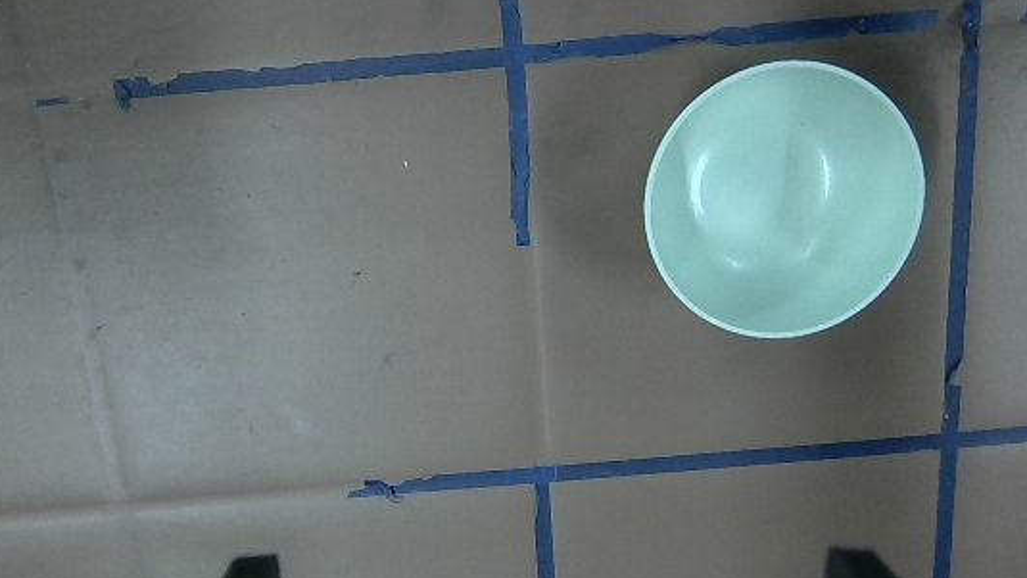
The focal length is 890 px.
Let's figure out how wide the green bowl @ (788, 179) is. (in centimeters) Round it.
13

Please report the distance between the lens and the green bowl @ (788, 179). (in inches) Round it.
19

